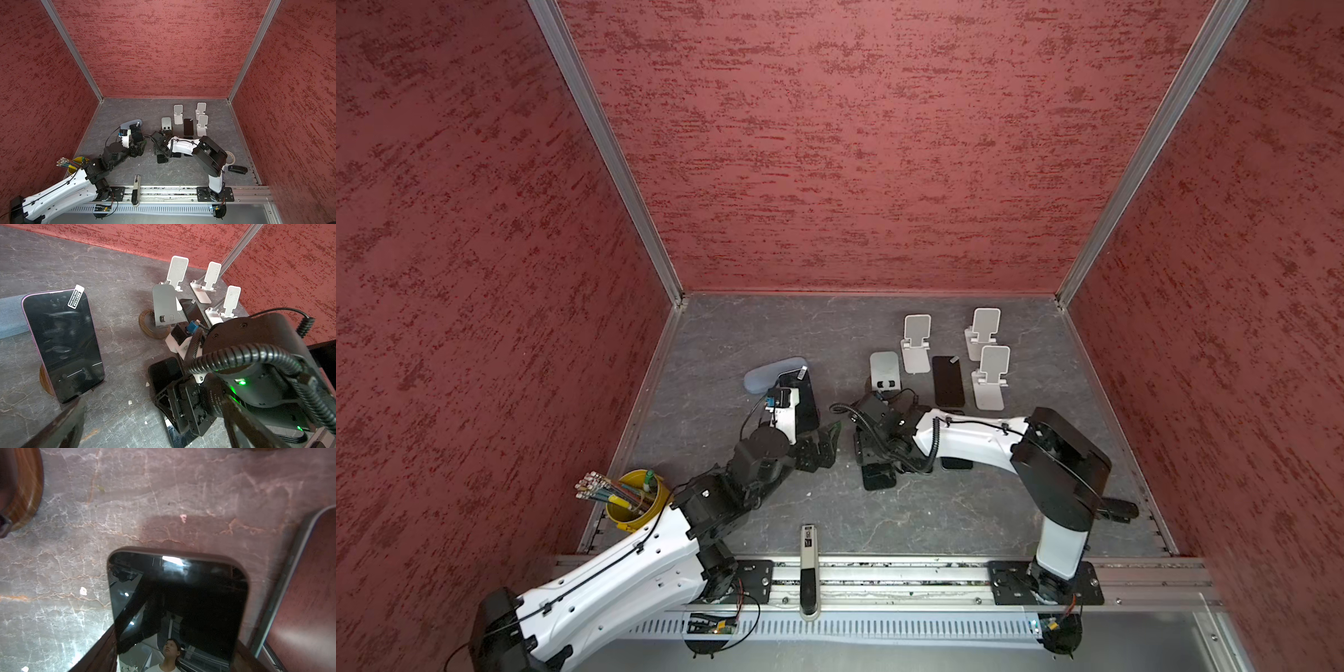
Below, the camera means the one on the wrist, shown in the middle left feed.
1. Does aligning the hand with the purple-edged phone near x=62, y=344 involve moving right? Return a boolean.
False
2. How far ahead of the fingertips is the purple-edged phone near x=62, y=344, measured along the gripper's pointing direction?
~0.093 m
